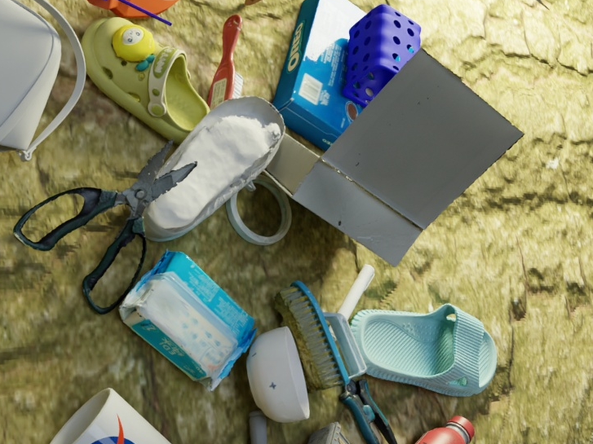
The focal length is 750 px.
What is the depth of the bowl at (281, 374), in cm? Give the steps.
Edge pixels: (265, 332), (287, 423)
Actual size across the line of sight ≈ 10.5 cm
Size in pixels = sqrt((287 - 265)^2 + (423 - 332)^2) = 94 px
Depth = focal length * actual size / size in pixels = 750 * 10.5 / 94 = 83.8 cm
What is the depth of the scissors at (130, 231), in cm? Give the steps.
Edge pixels: (196, 163), (82, 283)
Actual size across the line of sight ≈ 17.4 cm
Size in pixels = sqrt((196 - 82)^2 + (283 - 163)^2) = 166 px
Depth = focal length * actual size / size in pixels = 750 * 17.4 / 166 = 78.6 cm
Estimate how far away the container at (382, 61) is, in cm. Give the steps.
Edge pixels: (413, 20), (343, 95)
Actual size across the line of sight ≈ 14.2 cm
Size in pixels = sqrt((413 - 343)^2 + (95 - 20)^2) = 103 px
Depth = focal length * actual size / size in pixels = 750 * 14.2 / 103 = 103.4 cm
